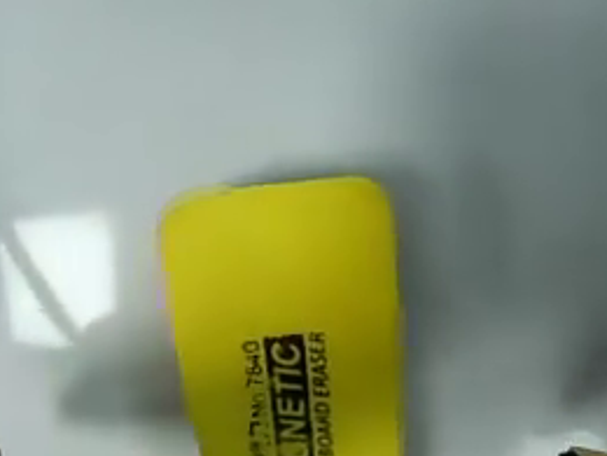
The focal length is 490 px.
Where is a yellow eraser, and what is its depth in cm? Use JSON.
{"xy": [281, 270], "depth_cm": 10.3}
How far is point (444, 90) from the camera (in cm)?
12.4
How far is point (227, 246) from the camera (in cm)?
10.3
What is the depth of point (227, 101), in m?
0.12
